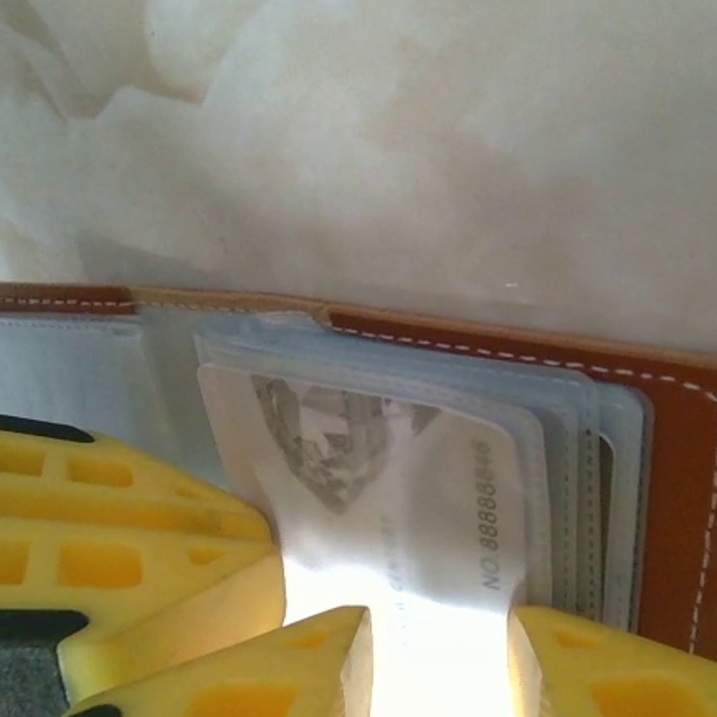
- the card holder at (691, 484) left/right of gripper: right
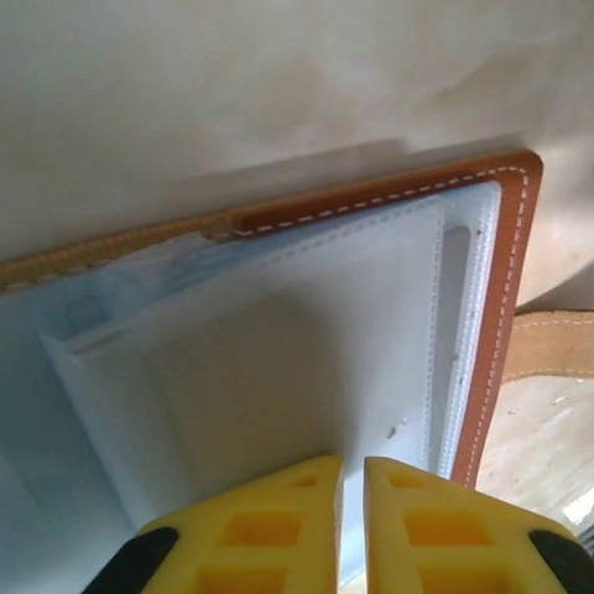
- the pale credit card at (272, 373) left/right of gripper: left
